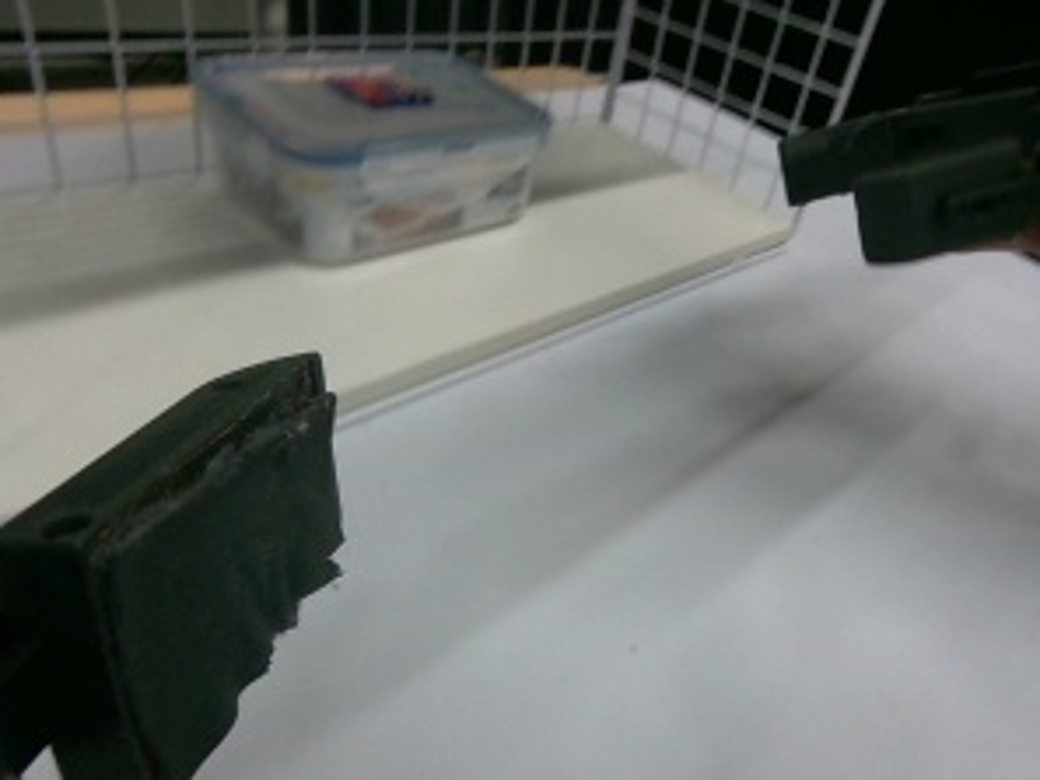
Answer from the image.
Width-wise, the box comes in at 12.2 centimeters.
